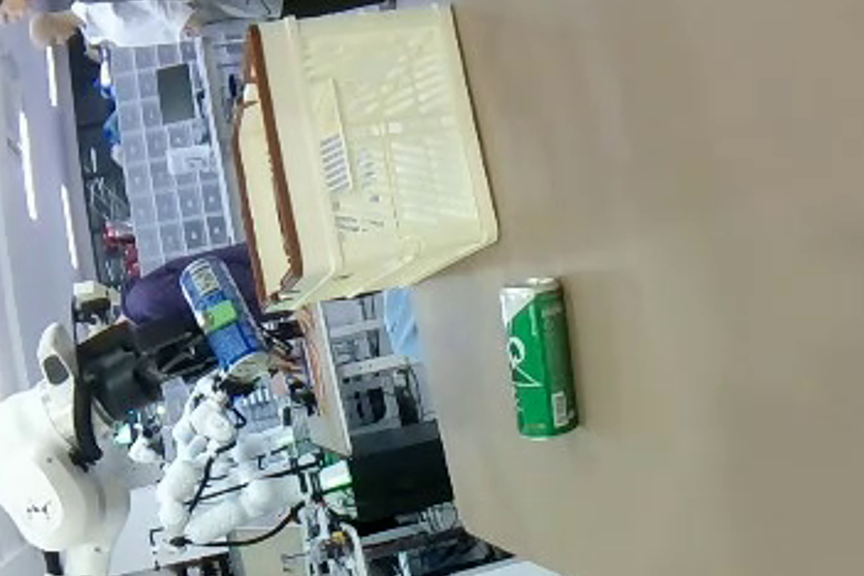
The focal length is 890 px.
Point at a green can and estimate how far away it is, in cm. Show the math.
Location: (532, 360)
Edge pixels: (529, 282), (552, 437)
Apparent span = sqrt((552 - 529)^2 + (437 - 282)^2) = 157 px
True span: about 13.1 cm
Depth = focal length * true span / apparent span = 890 * 13.1 / 157 = 74.3 cm
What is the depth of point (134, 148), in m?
5.742
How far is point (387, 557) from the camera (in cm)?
384.3
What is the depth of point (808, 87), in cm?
38.8
